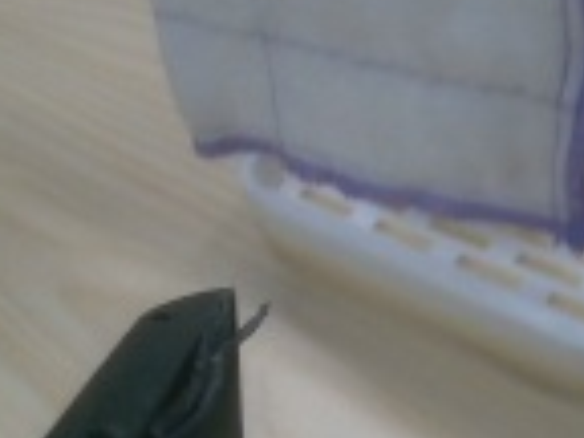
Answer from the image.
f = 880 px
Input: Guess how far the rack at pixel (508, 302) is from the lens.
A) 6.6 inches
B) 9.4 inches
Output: B) 9.4 inches
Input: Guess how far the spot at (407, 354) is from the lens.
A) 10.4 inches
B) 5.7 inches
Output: A) 10.4 inches
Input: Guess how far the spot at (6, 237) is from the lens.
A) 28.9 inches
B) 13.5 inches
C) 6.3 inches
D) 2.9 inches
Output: B) 13.5 inches
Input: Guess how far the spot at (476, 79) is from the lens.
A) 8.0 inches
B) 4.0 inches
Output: A) 8.0 inches
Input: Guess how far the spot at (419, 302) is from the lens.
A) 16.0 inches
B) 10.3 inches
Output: B) 10.3 inches
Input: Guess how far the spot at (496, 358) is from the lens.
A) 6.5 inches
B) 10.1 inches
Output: B) 10.1 inches
